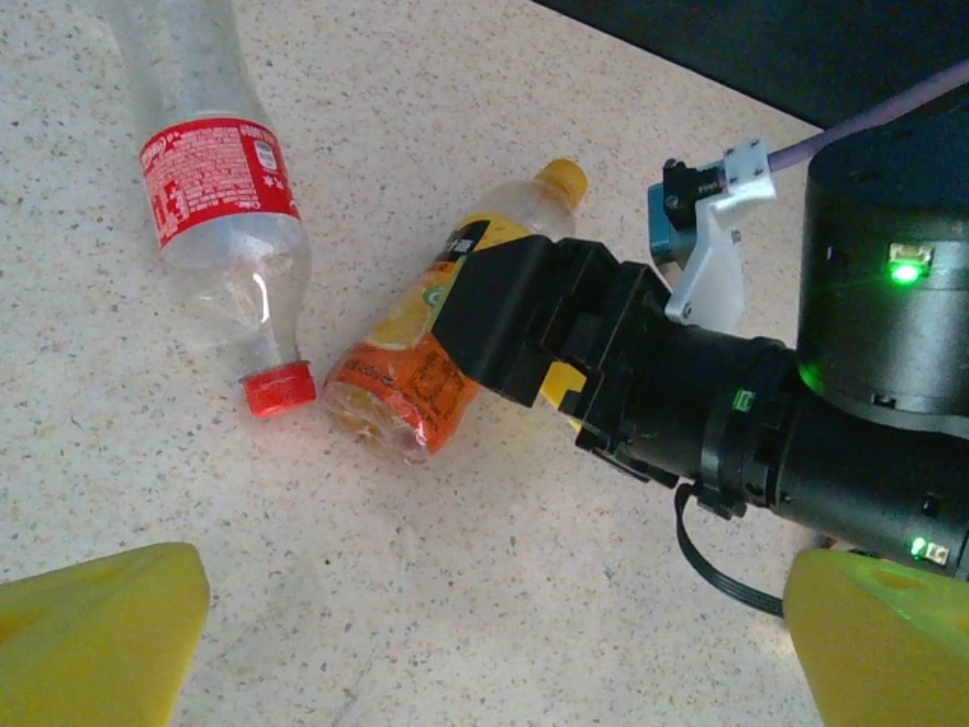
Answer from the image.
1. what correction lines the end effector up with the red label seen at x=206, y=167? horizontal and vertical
Left by 4.8 in / up by 1.3 in
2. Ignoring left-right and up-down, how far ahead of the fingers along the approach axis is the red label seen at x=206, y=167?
7.4 in
